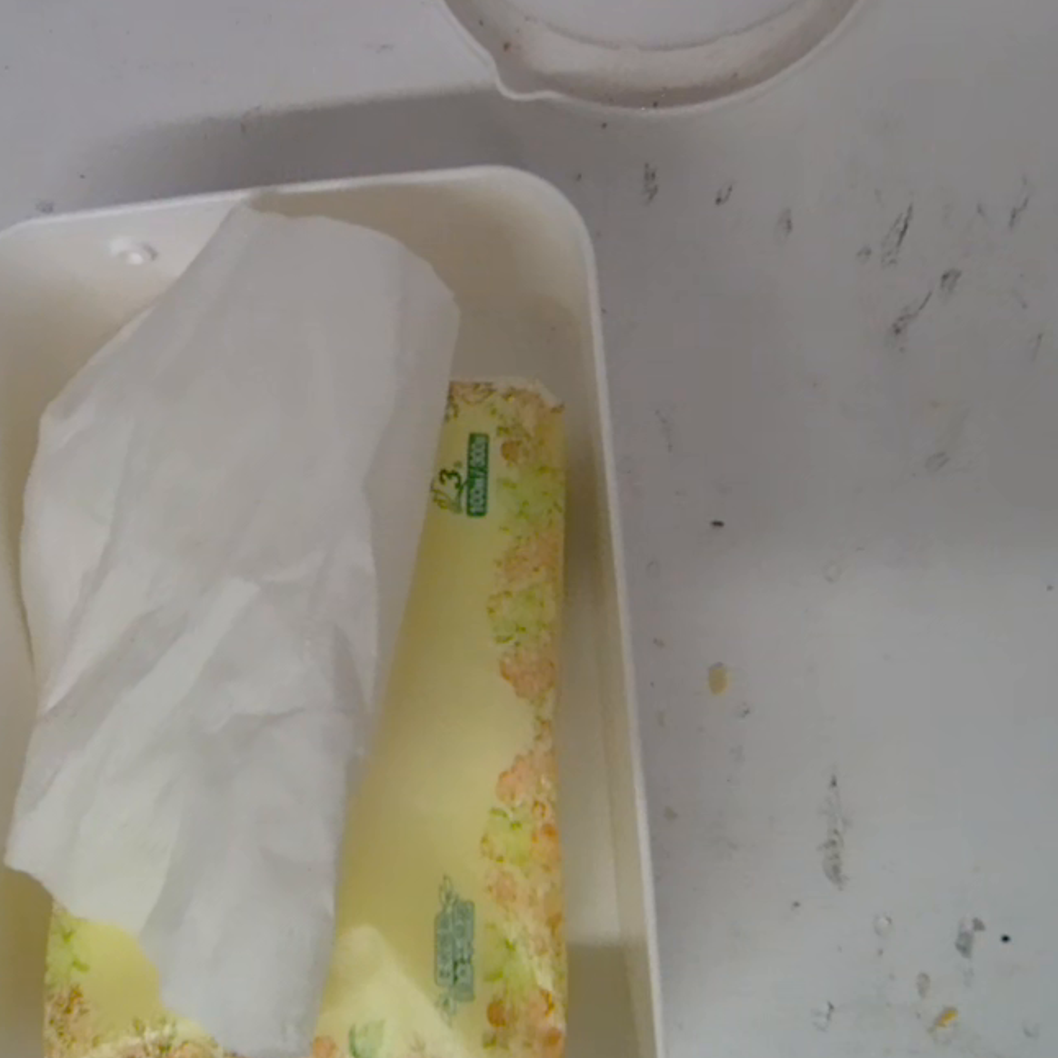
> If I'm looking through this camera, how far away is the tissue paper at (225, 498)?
About 0.191 metres.
